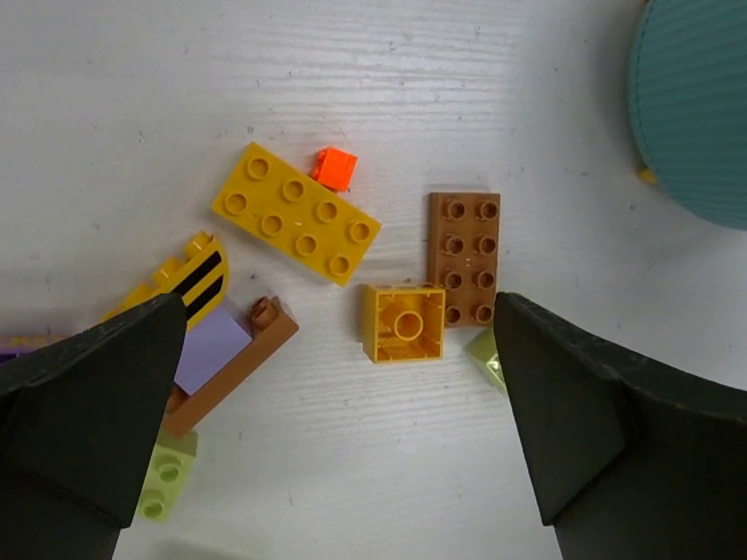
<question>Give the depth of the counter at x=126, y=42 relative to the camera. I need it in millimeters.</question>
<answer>The camera is 205 mm from the counter at x=126, y=42.</answer>
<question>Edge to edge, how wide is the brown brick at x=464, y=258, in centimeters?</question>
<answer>About 3.3 cm across.</answer>
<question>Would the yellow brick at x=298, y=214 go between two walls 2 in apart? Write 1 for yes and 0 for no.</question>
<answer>1</answer>
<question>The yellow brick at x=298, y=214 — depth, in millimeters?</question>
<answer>Close to 211 mm.</answer>
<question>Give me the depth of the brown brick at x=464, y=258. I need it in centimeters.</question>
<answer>I'd say 24.1 cm.</answer>
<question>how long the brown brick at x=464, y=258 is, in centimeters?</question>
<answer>About 6.2 cm, I think.</answer>
